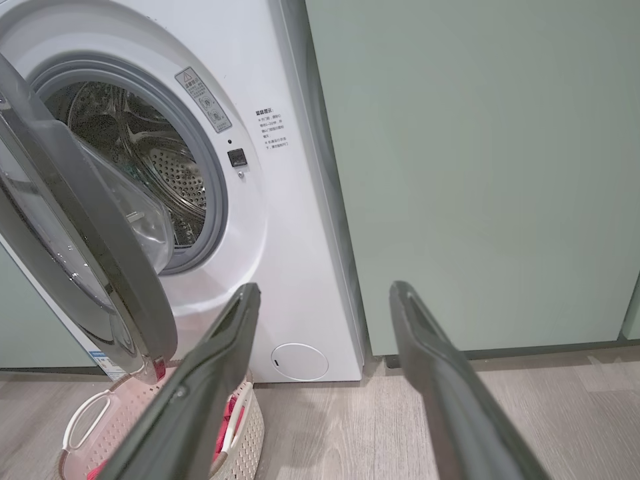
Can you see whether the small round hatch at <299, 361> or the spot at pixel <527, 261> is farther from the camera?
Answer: The small round hatch at <299, 361>.
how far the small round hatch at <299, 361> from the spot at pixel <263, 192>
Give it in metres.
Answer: Around 0.349 m.
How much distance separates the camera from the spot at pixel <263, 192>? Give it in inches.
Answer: Around 19.2 in.
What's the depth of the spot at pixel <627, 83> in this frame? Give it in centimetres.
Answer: Around 36.3 cm.
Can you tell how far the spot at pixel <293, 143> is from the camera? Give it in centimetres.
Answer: Around 43.1 cm.
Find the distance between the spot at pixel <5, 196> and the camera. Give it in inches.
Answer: Around 20.2 in.
